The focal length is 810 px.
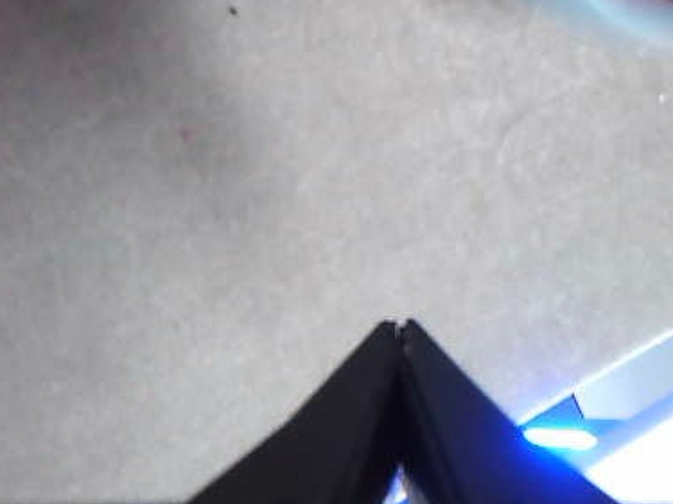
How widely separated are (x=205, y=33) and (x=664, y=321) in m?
0.216

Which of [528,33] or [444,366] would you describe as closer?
[444,366]

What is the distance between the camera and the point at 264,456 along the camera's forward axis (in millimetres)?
91

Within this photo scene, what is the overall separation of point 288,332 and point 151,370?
0.152 feet

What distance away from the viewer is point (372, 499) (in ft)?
0.328

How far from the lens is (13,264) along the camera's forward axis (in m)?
0.270

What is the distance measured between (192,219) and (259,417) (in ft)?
0.233

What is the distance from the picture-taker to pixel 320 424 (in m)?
0.098

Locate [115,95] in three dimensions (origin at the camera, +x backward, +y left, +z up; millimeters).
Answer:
(-282, 75, 54)

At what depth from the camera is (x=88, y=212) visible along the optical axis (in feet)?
0.908

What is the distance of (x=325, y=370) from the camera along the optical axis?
0.293 meters

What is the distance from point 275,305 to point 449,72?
11.4cm

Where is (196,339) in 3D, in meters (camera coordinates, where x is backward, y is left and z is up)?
(-0.282, 0.047, -0.029)

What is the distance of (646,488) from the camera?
327mm

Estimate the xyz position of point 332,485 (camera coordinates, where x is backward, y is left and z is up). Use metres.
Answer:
(-0.085, 0.000, -0.023)

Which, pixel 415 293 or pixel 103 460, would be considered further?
pixel 415 293

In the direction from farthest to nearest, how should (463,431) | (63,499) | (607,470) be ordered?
(607,470) → (63,499) → (463,431)

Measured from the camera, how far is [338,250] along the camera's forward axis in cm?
29.8

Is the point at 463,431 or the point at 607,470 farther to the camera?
the point at 607,470

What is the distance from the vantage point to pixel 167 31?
28.9 centimetres

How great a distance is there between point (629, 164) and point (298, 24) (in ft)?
0.491

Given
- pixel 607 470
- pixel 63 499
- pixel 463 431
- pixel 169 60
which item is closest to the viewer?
pixel 463 431

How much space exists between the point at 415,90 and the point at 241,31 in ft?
0.229
